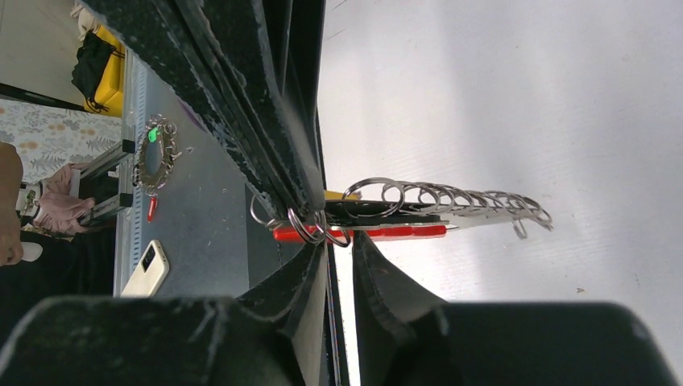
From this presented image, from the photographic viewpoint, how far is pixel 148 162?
2.385 ft

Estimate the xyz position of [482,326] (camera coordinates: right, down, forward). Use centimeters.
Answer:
(1.3, 1.2, 3.2)

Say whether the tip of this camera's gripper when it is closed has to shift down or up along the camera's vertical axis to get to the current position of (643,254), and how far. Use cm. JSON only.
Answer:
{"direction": "down", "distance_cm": 2.4}

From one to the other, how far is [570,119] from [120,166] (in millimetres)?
898

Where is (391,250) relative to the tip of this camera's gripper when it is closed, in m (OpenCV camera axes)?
(0.054, 0.039, 0.216)

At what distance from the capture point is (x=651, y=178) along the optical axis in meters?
0.248

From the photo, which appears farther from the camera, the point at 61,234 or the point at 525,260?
the point at 61,234

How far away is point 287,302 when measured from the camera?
0.074 meters

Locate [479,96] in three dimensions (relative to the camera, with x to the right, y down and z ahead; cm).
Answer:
(13.2, -9.6, 33.2)

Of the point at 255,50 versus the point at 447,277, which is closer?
the point at 255,50

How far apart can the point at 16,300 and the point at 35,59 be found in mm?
2222

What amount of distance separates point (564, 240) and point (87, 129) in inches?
107.24

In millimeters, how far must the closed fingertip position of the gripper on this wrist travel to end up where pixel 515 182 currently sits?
218

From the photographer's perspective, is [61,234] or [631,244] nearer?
[631,244]

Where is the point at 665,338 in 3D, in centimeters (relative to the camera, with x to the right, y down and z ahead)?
(21.9, 9.6, 23.3)

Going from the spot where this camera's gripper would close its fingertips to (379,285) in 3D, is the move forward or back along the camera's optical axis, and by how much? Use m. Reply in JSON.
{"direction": "back", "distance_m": 0.063}

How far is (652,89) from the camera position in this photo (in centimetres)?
25.5

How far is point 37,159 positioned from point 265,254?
7.586ft

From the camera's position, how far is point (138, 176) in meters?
0.748

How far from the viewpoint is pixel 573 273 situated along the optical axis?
0.269m

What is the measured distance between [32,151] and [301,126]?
2.644 m

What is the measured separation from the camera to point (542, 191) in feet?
0.947

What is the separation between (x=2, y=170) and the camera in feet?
2.664

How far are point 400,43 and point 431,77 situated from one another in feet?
0.211

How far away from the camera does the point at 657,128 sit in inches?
9.85

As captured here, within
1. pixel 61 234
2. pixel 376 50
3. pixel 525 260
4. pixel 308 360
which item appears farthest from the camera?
pixel 61 234

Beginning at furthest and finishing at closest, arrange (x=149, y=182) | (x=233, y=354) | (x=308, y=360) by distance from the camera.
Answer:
(x=149, y=182)
(x=308, y=360)
(x=233, y=354)
